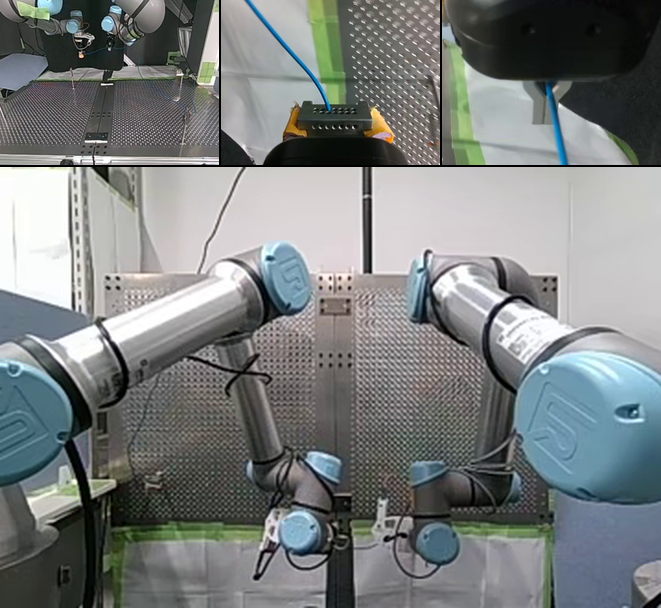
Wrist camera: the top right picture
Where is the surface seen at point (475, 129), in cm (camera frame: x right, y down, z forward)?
(-14.7, 9.0, 55.8)

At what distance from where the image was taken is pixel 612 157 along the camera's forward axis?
69.7 centimetres

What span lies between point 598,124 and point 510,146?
1.072 feet

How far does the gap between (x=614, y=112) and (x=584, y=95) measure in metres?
0.10

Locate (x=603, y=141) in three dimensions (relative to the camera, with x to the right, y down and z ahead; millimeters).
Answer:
(128, 148, 746)

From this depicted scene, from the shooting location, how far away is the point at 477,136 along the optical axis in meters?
0.54

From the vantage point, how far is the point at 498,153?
0.52m

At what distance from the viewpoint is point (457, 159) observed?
467 millimetres

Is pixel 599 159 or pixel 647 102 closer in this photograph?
pixel 599 159

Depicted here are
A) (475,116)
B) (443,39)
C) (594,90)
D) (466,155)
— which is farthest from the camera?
(443,39)

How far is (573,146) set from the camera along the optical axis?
0.68m

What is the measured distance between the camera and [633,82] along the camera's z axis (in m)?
0.76

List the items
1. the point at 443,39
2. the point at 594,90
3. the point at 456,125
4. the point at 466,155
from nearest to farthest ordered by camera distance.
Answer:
the point at 466,155 < the point at 456,125 < the point at 594,90 < the point at 443,39

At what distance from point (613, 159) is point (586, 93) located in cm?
20.6

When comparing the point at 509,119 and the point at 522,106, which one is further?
the point at 522,106

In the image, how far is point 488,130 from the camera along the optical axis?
575mm

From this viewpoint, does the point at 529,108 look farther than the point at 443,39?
No

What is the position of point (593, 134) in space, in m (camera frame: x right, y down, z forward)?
(0.106, 0.132, 0.762)

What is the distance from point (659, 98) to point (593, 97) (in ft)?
0.55

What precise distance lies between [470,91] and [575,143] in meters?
0.27

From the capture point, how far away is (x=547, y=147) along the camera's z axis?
61.8 cm

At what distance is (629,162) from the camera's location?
27.89 inches

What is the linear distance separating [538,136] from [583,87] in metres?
0.24
